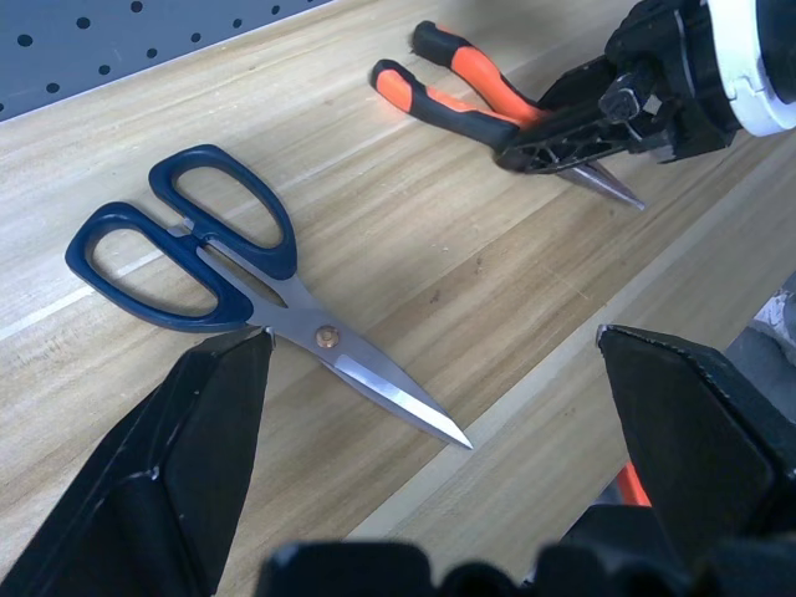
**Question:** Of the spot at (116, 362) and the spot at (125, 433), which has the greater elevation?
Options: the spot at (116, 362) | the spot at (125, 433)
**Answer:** the spot at (125, 433)

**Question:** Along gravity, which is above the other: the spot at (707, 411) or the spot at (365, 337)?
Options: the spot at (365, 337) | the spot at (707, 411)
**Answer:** the spot at (707, 411)

